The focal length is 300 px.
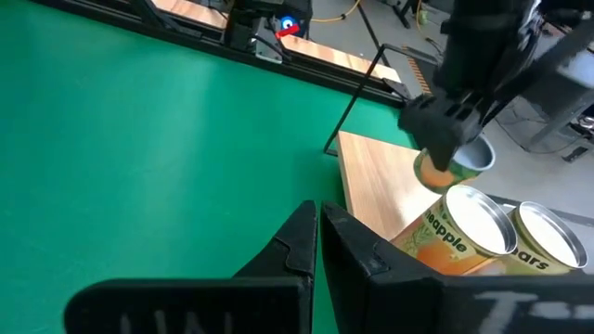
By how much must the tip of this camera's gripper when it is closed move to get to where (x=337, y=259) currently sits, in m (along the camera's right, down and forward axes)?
(0.001, 0.006, -0.029)

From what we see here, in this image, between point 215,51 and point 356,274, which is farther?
point 215,51

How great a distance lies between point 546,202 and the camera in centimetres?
227.5

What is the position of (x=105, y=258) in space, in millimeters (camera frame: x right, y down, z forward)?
(-170, 83, 269)

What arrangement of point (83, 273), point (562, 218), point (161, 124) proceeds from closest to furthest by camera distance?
point (83, 273), point (161, 124), point (562, 218)

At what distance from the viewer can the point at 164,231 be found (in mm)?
304

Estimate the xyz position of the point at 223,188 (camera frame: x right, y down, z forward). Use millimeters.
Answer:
(-86, 27, 362)

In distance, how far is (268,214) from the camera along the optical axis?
35.9 cm

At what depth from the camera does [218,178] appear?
0.370 meters

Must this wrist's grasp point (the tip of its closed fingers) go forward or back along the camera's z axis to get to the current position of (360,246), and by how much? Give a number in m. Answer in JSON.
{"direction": "back", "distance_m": 0.038}

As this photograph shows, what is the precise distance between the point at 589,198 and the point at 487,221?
10.756 feet

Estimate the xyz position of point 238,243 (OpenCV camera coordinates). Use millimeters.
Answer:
(-61, 82, 322)

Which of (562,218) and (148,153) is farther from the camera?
(562,218)

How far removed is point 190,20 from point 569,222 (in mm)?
2843

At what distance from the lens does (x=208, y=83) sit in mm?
491

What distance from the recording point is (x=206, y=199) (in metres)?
0.344

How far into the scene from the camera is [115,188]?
1.035 feet

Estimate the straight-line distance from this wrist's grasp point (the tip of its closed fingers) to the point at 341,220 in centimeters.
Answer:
2.2

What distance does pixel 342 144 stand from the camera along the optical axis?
0.423m

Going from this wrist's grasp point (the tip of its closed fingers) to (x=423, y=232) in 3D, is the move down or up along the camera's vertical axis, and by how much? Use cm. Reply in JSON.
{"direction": "down", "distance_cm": 4.1}

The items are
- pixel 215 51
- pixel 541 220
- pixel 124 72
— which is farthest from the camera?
pixel 215 51

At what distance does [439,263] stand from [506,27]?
0.648 ft

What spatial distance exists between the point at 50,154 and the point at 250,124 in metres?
0.242

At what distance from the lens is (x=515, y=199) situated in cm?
217.4

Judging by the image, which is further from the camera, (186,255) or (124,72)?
(124,72)

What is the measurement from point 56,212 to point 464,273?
1.231 ft

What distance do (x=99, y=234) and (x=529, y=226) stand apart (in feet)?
1.296
